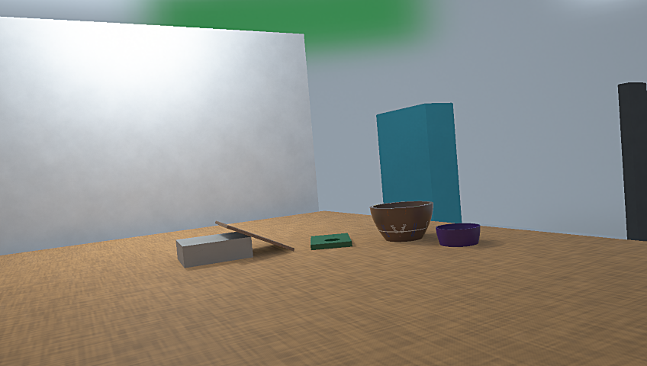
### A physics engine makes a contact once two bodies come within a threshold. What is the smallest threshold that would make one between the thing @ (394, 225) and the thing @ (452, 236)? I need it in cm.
3 cm.

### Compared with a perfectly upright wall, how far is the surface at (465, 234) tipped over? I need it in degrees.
8°.

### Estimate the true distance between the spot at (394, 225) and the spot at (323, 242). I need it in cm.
10 cm.

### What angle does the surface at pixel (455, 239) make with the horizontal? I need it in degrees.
79°.

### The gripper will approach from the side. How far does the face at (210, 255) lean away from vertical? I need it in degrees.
0°.

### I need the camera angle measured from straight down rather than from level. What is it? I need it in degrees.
88°.

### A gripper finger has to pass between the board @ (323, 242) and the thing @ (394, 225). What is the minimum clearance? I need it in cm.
4 cm.

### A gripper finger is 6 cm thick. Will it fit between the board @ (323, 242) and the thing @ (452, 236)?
Yes.

